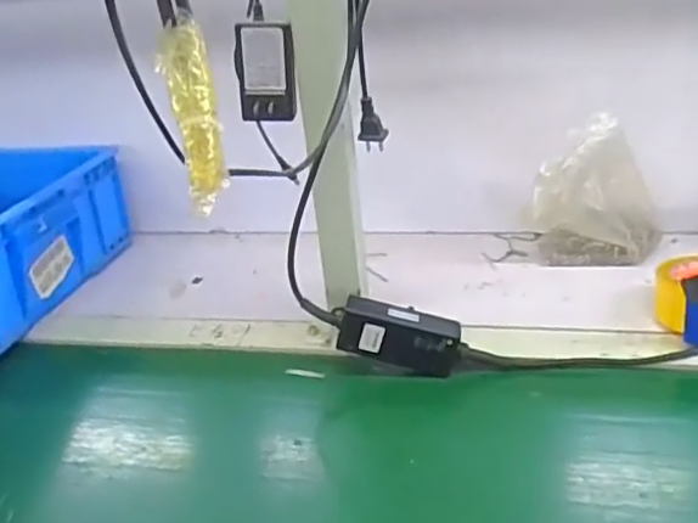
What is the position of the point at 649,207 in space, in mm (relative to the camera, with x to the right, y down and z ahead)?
(359, -65, 827)

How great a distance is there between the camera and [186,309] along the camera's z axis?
846 mm

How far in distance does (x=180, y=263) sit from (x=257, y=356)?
0.913 ft

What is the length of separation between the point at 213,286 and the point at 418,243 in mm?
281

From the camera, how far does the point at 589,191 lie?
0.80 m

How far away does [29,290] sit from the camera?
0.83m

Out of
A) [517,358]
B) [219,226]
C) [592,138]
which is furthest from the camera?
[219,226]

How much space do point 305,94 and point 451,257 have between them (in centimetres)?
34.4

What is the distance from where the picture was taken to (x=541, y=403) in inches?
25.55

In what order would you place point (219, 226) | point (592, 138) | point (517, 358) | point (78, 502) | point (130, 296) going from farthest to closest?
point (219, 226) > point (130, 296) > point (592, 138) > point (517, 358) > point (78, 502)

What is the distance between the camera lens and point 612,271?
819mm

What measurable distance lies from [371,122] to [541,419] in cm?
31.4

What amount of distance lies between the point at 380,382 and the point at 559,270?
288 mm

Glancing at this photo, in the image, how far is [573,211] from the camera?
2.637ft

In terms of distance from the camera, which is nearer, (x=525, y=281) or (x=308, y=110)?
(x=308, y=110)

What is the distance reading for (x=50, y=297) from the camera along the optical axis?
0.86 meters

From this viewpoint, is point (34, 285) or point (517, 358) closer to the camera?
point (517, 358)

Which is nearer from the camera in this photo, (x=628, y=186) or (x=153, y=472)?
(x=153, y=472)

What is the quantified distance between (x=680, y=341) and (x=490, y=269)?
0.24 metres

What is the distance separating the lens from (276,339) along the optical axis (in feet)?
2.50

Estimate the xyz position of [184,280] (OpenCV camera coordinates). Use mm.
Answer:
(-218, 25, 915)

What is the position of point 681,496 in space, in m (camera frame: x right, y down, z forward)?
(0.255, 0.181, 0.532)

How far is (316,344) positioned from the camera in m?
0.74
